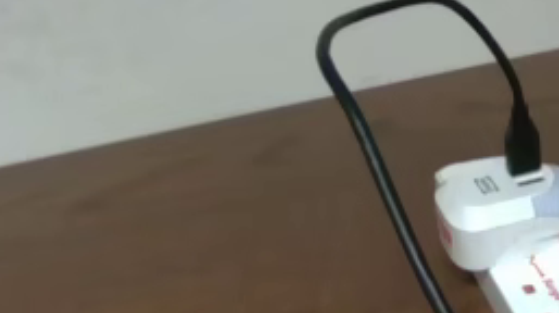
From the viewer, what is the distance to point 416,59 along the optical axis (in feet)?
2.045

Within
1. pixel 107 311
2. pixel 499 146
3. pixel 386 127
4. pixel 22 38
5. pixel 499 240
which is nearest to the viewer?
pixel 499 240

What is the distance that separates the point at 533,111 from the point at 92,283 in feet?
1.109

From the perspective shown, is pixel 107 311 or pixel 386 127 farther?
pixel 386 127

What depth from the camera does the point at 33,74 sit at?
60.7 centimetres

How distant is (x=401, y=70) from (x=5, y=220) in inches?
13.61

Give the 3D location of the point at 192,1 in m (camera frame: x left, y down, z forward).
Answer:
(0.068, -0.125, 0.589)

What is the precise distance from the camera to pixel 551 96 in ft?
1.774

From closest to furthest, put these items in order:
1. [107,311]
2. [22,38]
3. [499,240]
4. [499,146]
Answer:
[499,240]
[107,311]
[499,146]
[22,38]

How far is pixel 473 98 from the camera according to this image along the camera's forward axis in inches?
22.10

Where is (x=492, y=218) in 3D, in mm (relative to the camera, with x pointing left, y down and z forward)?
(-101, 29, 324)

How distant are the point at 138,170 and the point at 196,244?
5.51 inches

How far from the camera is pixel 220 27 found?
0.600 metres

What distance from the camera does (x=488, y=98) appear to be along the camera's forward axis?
0.555 m

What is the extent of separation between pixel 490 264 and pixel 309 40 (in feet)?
1.069

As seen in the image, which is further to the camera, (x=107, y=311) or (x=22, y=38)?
(x=22, y=38)

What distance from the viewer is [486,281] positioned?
33.9 centimetres

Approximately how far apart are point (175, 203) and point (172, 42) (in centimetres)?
15.6

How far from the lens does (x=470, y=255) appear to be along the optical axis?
1.086 feet

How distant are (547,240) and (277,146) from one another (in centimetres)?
26.7

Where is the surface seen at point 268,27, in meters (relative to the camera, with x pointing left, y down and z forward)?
(0.007, -0.107, 0.603)

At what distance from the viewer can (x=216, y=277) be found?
16.50 inches

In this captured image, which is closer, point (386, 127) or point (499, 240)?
point (499, 240)
